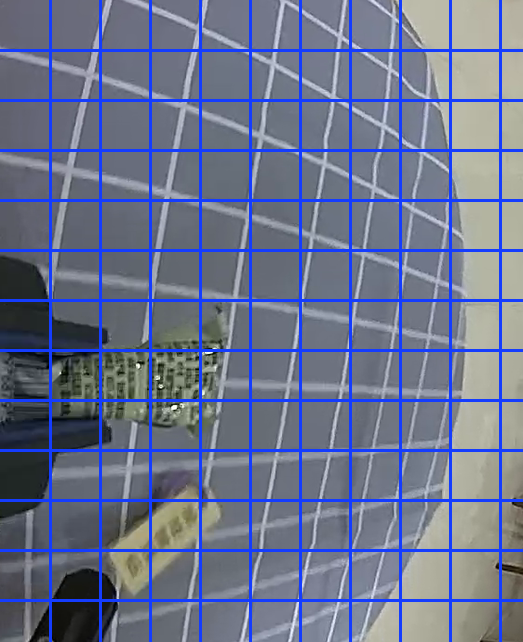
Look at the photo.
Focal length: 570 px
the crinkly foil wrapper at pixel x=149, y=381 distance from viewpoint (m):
0.116
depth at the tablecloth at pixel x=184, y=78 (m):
0.187
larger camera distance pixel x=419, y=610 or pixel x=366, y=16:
pixel x=419, y=610
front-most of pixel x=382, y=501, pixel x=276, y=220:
pixel x=276, y=220
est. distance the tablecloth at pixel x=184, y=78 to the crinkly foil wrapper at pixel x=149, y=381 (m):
0.122
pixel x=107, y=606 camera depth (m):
0.149
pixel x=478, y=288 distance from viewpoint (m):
1.891
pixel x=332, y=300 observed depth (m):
0.255
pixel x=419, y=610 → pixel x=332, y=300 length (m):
2.172
